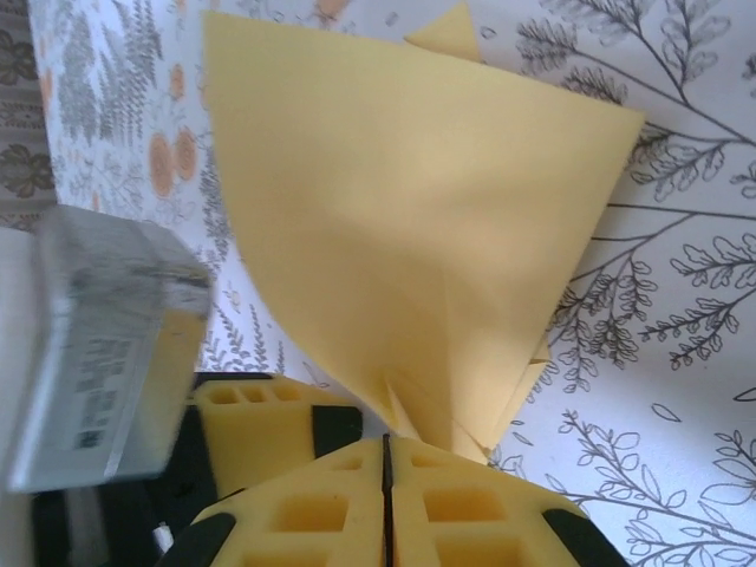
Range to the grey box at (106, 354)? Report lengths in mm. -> 78 mm
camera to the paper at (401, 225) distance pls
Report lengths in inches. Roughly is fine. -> 5 in
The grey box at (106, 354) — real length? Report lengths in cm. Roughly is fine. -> 5 cm
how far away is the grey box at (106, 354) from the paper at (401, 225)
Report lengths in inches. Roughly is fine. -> 3 in
